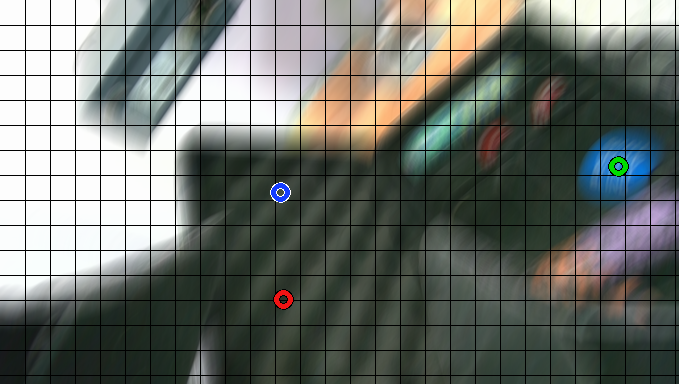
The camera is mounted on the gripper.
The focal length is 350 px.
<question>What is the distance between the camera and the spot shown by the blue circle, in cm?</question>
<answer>About 34.5 cm.</answer>
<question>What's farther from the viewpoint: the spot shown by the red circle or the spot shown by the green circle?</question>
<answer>The spot shown by the green circle.</answer>
